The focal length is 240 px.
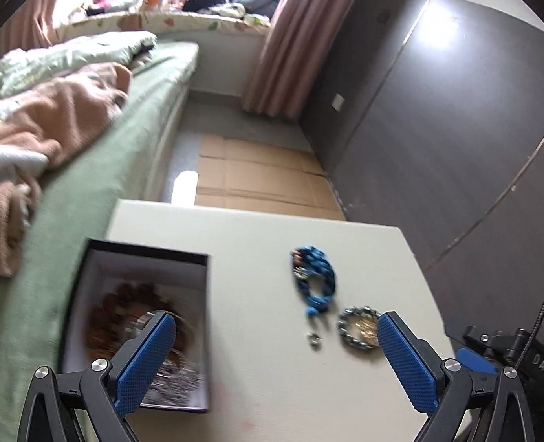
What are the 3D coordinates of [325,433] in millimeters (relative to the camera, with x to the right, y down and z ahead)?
(48, 189, 150)

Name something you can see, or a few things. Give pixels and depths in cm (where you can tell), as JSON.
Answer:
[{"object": "black box", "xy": [143, 323]}, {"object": "green bed", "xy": [88, 189], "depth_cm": 24.7}]

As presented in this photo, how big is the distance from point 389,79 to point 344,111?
35.6 centimetres

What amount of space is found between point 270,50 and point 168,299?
148.9cm

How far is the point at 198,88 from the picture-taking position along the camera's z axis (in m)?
1.440

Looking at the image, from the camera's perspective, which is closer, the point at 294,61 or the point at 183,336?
the point at 183,336

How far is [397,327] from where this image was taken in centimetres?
8.4

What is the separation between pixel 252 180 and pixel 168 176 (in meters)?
0.377

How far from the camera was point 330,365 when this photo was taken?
0.663 feet

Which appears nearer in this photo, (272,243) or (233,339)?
(233,339)

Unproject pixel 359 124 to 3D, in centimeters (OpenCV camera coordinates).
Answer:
(41.7, -47.4, 105.1)

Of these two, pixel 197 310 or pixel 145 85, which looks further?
pixel 145 85

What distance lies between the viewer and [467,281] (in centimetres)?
50.4

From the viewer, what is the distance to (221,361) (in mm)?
178

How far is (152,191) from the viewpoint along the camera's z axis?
1.887 feet

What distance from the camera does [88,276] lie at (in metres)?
0.145

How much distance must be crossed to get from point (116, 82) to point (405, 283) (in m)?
0.700

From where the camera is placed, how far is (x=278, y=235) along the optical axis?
0.296m
